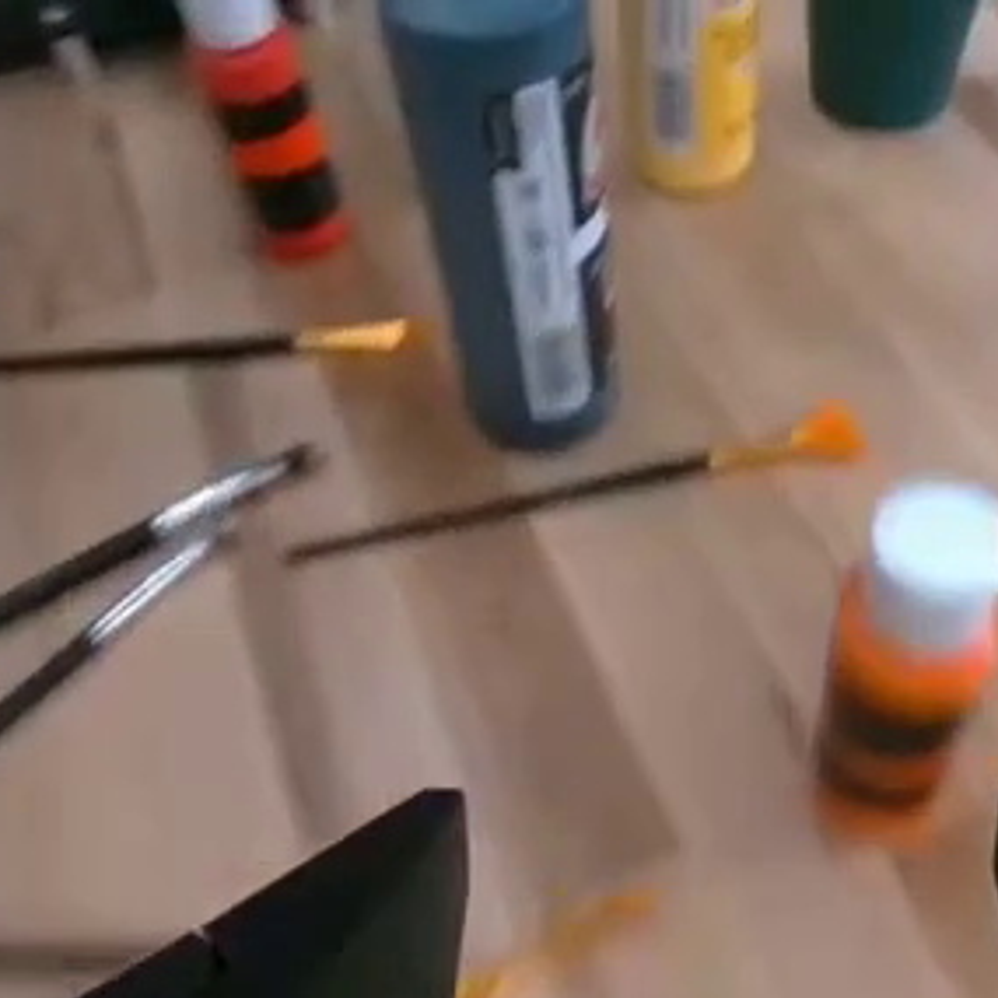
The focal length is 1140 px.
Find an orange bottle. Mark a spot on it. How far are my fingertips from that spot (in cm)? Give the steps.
Where the fingertips would meet: at (756, 824), depth: about 10.9 cm
Orange bottle: at (912, 667), depth: about 22.1 cm
Ahead = object depth - fingertip depth = 22.1 - 10.9 = 11.2 cm
Right of the fingertips: about 4.1 cm
Down from the fingertips: about -1.1 cm
Distance = sqrt(ahead^2 + right^2 + down^2) = sqrt(11.2^2 + 4.1^2 + (-1.1)^2) = 12.0 cm
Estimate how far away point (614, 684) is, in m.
0.308
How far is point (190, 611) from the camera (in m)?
0.327
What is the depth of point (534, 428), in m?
0.346
